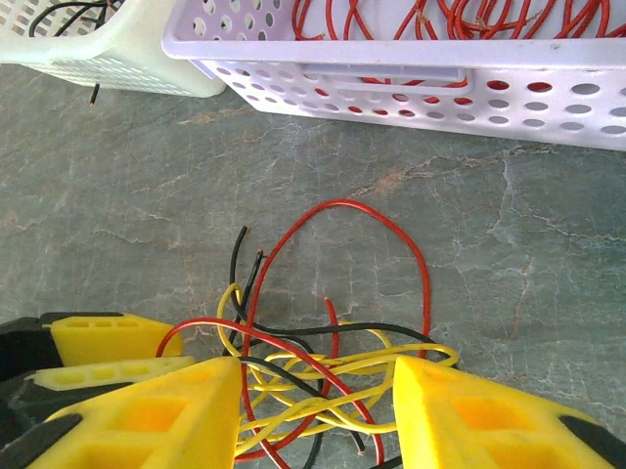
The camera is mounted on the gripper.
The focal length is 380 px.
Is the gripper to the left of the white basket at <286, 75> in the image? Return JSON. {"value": false}
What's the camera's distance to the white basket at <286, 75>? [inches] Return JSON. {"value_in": 8}
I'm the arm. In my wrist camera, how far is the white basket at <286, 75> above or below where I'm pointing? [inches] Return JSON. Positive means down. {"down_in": -2}
